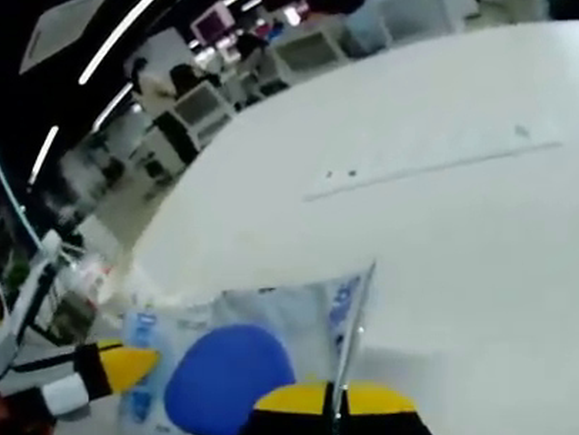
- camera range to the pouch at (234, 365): 151 millimetres
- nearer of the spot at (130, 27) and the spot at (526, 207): the spot at (526, 207)
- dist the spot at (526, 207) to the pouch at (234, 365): 237 millimetres
